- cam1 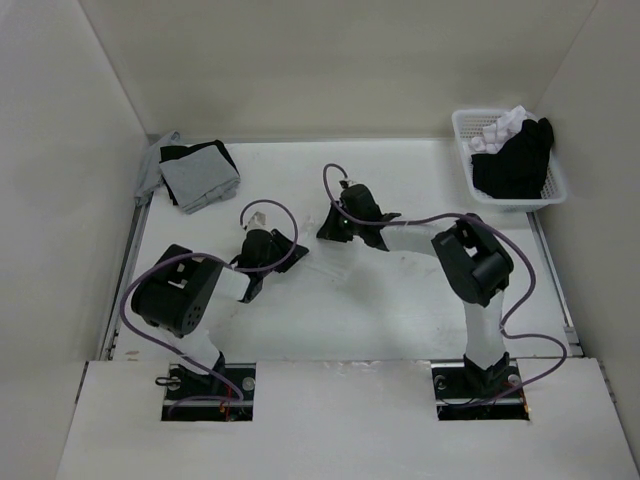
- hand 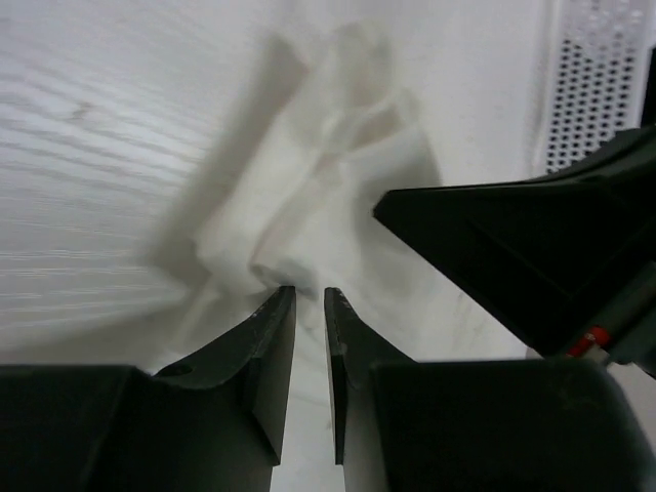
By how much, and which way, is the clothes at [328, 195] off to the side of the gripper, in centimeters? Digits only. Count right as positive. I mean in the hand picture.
+0.8
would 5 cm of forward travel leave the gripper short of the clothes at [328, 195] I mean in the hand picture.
no
